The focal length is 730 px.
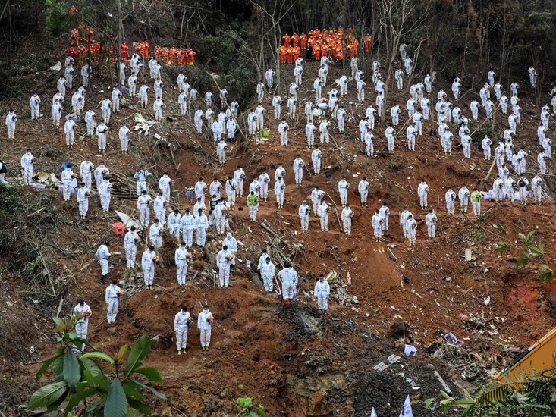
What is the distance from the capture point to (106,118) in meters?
23.8

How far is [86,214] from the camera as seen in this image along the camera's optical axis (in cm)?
1845

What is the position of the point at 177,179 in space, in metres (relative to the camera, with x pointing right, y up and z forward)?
(-3.32, 0.97, 23.99)

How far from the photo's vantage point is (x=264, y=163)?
78.3 ft

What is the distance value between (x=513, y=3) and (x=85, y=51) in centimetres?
1963

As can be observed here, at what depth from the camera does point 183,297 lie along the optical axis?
51.8 ft

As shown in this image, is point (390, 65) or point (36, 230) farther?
point (390, 65)

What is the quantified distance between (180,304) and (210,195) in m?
6.43

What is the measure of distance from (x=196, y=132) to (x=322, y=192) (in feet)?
22.9

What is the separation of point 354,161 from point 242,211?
532 cm

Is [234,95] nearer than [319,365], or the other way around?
[319,365]

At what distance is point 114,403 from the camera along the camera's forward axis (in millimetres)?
4004

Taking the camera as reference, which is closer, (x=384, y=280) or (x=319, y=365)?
(x=319, y=365)

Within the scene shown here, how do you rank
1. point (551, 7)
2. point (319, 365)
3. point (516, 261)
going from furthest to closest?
point (551, 7)
point (319, 365)
point (516, 261)

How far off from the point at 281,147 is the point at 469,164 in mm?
6561

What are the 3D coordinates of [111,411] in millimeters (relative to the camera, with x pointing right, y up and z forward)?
(-916, -1113, 3971)

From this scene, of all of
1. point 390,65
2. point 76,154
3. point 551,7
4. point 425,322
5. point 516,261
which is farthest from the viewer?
point 551,7

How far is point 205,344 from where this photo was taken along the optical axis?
49.1 ft

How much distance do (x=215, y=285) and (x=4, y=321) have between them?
4.58 m

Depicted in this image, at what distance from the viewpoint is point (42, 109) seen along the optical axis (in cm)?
2491

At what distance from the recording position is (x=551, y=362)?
9.96m

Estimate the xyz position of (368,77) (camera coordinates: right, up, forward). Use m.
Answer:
(3.82, 5.55, 30.82)

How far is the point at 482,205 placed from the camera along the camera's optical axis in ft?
73.1
